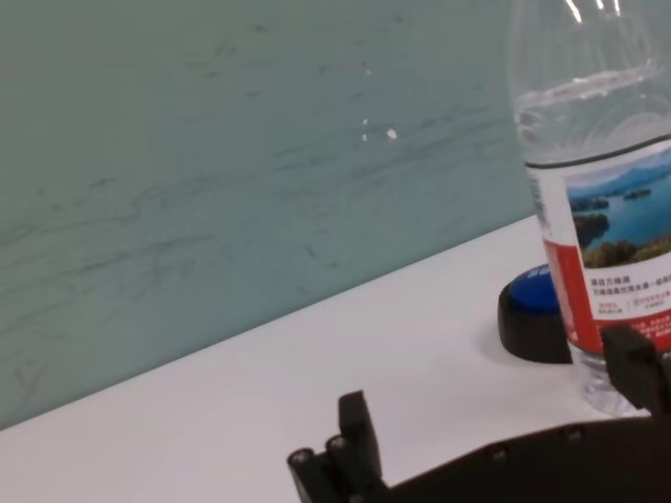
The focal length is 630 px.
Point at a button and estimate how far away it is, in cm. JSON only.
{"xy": [534, 315], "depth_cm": 35.6}
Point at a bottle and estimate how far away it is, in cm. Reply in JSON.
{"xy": [598, 209], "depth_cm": 26.0}
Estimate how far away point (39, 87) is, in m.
0.48
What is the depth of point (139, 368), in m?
0.54
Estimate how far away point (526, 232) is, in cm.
59.4
